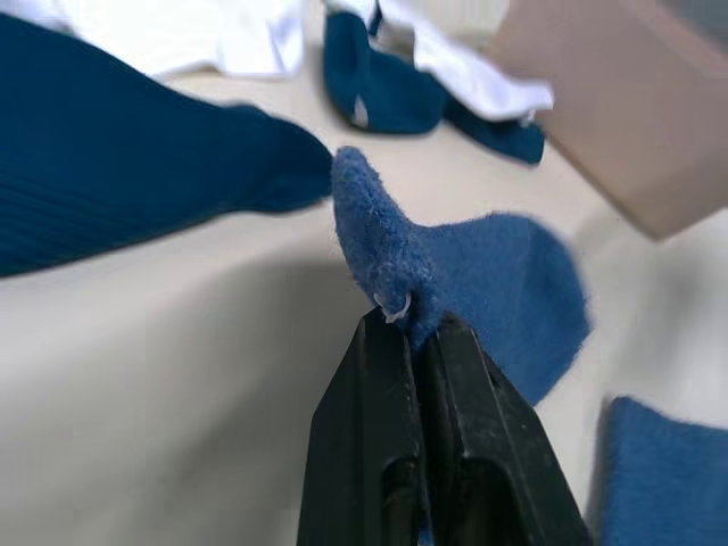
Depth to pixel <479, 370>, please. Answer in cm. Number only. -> 7
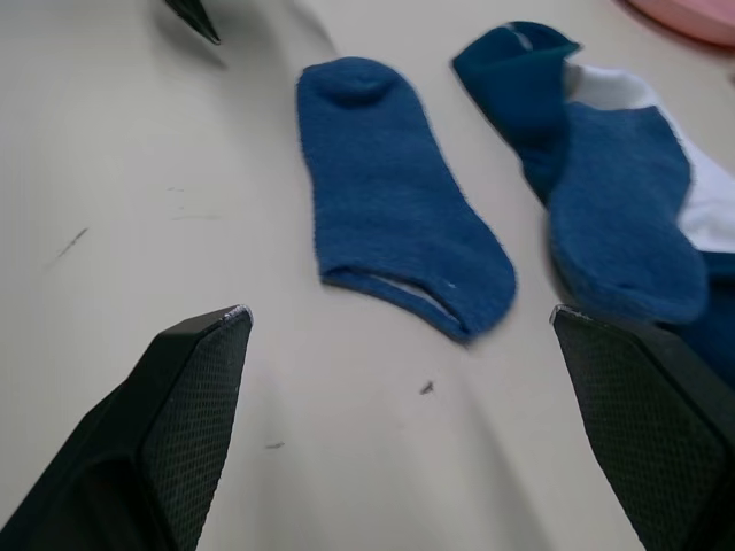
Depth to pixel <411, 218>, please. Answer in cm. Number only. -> 21
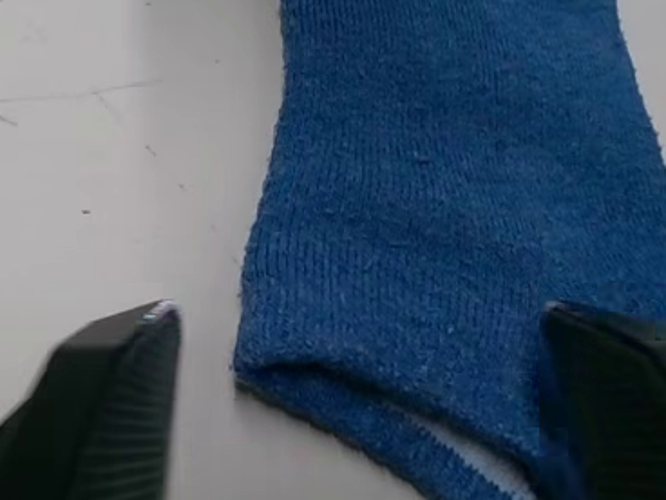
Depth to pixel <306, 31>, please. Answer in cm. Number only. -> 13
